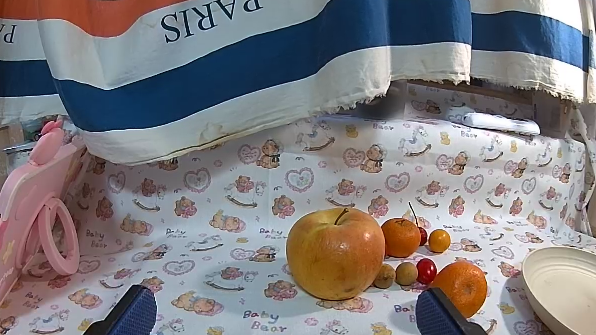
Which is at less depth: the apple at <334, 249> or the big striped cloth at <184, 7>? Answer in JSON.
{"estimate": "apple"}
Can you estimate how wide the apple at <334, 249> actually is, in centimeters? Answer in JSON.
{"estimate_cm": 8.7}
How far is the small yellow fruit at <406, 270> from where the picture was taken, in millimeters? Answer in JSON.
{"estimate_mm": 277}
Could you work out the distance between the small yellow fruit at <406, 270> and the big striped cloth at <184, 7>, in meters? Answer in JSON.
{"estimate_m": 0.375}
